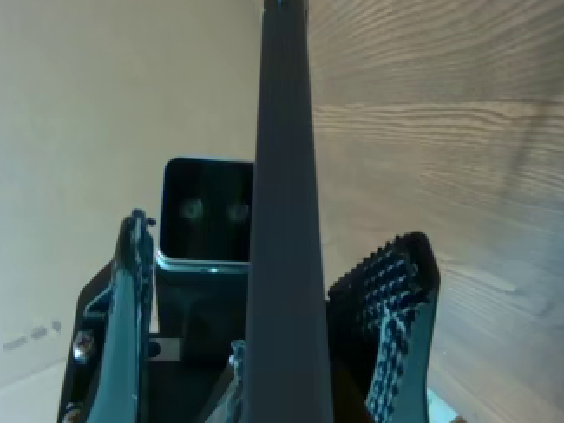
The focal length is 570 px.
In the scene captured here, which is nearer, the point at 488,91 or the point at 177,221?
the point at 177,221

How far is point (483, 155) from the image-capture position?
0.429 metres

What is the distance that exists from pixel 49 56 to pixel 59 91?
0.049 m

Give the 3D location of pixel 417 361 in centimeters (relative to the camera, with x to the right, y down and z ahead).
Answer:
(3.2, 3.5, 13.4)

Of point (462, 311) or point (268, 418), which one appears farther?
point (462, 311)

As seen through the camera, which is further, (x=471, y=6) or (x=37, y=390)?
(x=37, y=390)

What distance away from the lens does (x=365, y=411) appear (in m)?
0.074

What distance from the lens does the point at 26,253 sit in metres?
0.828

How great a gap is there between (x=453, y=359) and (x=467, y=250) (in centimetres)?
20.3

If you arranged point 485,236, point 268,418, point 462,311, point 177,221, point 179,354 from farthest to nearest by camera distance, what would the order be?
point 462,311 → point 485,236 → point 177,221 → point 179,354 → point 268,418

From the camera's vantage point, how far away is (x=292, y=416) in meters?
0.062

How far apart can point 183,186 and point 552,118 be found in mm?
243

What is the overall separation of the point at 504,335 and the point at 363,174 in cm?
25.5

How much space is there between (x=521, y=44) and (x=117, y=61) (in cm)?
61.9

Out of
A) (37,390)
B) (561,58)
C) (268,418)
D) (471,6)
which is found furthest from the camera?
(37,390)

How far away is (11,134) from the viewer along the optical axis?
79.2 cm

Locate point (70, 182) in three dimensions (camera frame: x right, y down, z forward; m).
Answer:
(-0.304, -0.042, 0.823)

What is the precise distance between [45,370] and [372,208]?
548 millimetres

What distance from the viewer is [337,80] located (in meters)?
0.640

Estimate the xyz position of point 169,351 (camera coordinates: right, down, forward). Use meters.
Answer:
(-0.038, 0.047, 0.196)

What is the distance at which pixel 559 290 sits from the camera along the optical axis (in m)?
0.408

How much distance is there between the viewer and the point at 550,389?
1.572ft

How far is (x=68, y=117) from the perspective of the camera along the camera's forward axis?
805 mm
